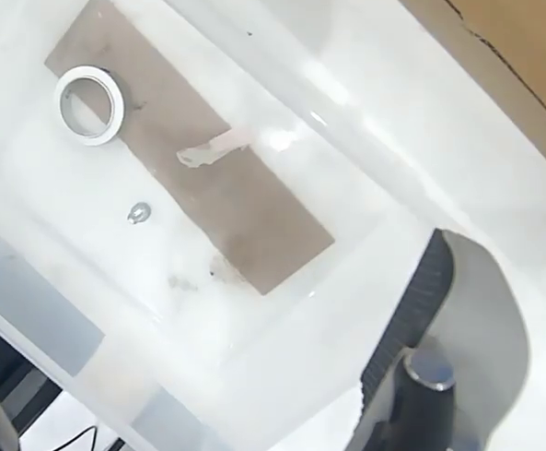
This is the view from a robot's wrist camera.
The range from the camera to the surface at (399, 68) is 26.9 centimetres.
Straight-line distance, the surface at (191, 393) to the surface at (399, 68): 26.1 centimetres.
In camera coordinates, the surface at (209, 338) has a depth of 32.0 centimetres.
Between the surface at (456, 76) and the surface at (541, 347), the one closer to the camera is the surface at (456, 76).
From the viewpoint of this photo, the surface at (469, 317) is 9.5 centimetres away.
